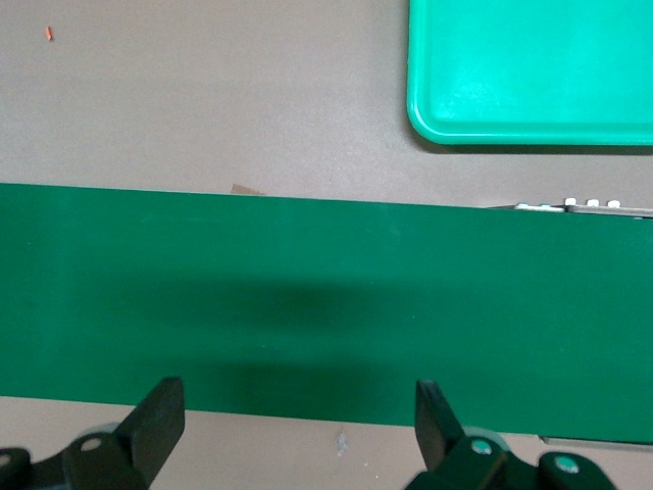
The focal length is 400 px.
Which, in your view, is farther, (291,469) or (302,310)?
(291,469)

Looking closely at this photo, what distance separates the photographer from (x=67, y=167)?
333 millimetres

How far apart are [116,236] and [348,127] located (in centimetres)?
19.1

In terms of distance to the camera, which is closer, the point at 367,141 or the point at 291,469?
the point at 367,141

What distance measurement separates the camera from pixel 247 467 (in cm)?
34.6

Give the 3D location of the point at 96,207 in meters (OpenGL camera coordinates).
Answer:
(-0.155, 0.026, -0.261)

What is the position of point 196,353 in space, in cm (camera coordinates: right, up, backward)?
(-9.0, -7.3, -26.7)

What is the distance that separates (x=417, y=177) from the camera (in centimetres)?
32.2

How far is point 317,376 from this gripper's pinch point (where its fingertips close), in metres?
0.104

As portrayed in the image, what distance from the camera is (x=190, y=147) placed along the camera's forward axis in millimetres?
328

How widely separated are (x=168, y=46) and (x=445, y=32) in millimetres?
224

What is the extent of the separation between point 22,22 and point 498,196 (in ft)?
1.366

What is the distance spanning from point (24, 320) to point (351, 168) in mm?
260

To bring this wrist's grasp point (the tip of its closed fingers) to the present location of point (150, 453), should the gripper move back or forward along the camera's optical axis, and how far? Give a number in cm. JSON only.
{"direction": "back", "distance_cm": 4.2}

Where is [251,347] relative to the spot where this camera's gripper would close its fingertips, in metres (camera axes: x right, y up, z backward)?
(-0.041, -0.008, -0.101)

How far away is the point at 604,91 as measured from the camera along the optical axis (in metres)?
0.310

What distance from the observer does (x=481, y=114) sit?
0.315m

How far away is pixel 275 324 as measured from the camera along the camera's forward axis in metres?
0.263

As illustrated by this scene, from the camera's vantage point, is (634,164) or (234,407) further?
(634,164)

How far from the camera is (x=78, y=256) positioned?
264 millimetres

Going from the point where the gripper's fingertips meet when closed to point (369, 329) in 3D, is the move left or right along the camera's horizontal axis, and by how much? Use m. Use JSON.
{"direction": "right", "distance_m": 0.038}

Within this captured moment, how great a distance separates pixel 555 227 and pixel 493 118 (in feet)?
0.362

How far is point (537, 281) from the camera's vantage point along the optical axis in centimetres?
25.5

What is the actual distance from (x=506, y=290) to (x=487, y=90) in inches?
6.46

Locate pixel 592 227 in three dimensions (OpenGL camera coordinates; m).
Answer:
(0.169, 0.013, -0.251)
